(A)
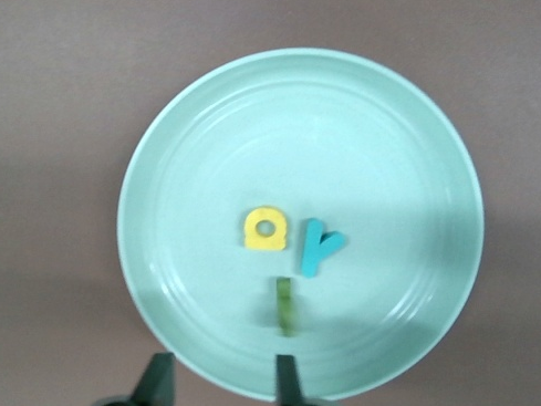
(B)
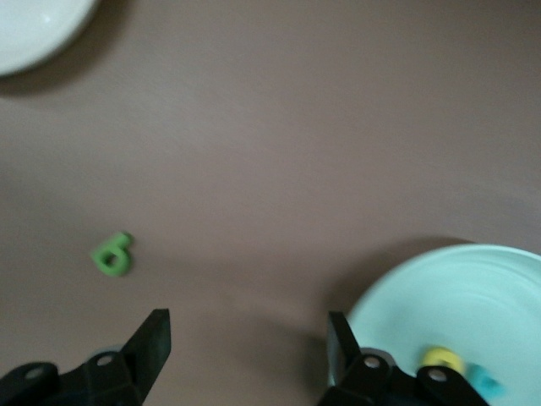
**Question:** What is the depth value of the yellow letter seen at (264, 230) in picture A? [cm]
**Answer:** 25.5 cm.

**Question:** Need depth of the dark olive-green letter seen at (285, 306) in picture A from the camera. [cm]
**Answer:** 26.0 cm.

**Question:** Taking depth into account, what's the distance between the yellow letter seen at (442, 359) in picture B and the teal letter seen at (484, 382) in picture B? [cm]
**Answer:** 3.6 cm.

